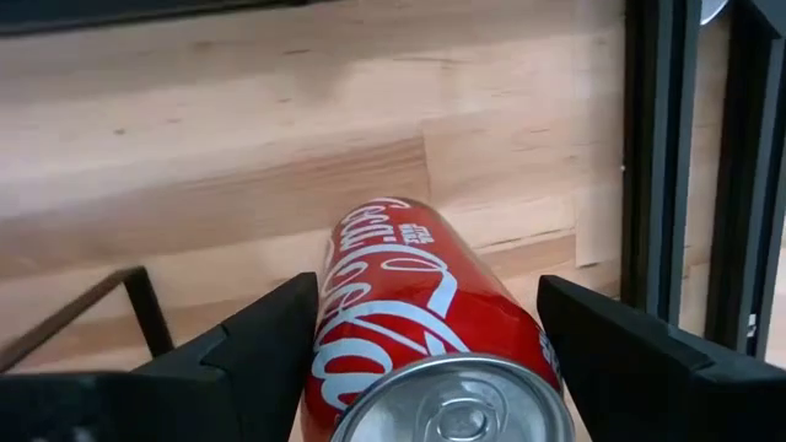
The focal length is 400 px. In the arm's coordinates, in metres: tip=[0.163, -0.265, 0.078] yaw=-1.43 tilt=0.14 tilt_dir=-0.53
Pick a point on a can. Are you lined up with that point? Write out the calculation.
Can: at (435, 367)
Spot straight below the gripper: (438, 289)
Error right in the image: about -0.006 m
Error up in the image: about -0.004 m
Image right, in the arm's axes = (cos(yaw), sin(yaw)) = (cos(-1.43), sin(-1.43)) = (0.140, -0.990)
Image up, in the arm's axes = (-sin(yaw), cos(yaw)) = (0.990, 0.140)
Move = error right * image right + error up * image up = -0.006 * (0.140, -0.990) + (-0.004) * (0.990, 0.140) = (-0.005, 0.005) m
New position = tip + move = (0.163, -0.265) + (-0.005, 0.005) = (0.158, -0.260) m
Length of the move = sqrt((-0.005)^2 + 0.005^2) = 0.007 m
Lined up (within 0.02 m)? 0.007 < 0.02, so yes
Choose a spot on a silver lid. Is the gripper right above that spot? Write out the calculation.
Silver lid: at (462, 397)
Spot straight below the gripper: (438, 289)
Error right in the image: about 0.000 m
Error up in the image: about -0.012 m
Image right, in the arm's axes = (cos(yaw), sin(yaw)) = (cos(-1.43), sin(-1.43)) = (0.140, -0.990)
Image up, in the arm's axes = (-sin(yaw), cos(yaw)) = (0.990, 0.140)
Move = error right * image right + error up * image up = 0.000 * (0.140, -0.990) + (-0.012) * (0.990, 0.140) = (-0.012, -0.002) m
New position = tip + move = (0.163, -0.265) + (-0.012, -0.002) = (0.151, -0.267) m
Length of the move = sqrt((-0.012)^2 + (-0.002)^2) = 0.012 m
Lined up (within 0.02 m)? 0.012 < 0.02, so yes
